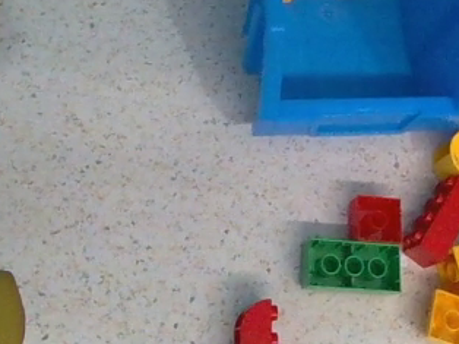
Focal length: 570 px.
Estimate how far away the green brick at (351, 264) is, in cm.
37.2
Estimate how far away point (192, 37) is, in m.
0.448
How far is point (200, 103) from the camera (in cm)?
42.7
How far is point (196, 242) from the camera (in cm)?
38.6
